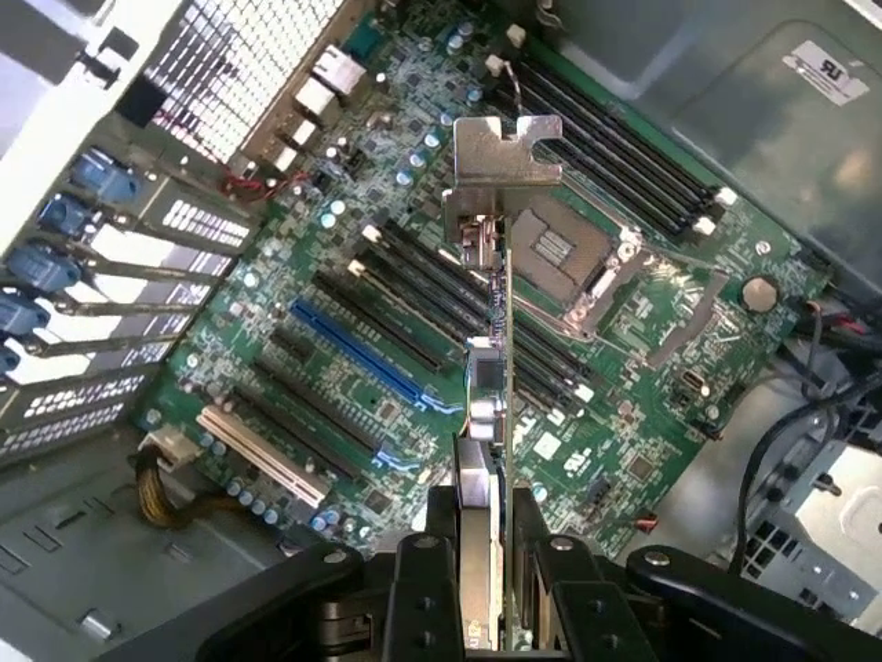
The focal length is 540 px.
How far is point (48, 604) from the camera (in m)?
0.20
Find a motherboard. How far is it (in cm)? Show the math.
Position in the image: (313, 379)
Edges: (272, 199), (689, 462)
Apparent span = sqrt((689 - 272)^2 + (462 - 199)^2) = 493 px
True span ≈ 28.9 cm
Distance from the camera = focal length * true span / apparent span = 540 * 28.9 / 493 = 31.7 cm
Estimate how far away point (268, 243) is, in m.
0.32
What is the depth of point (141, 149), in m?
0.21
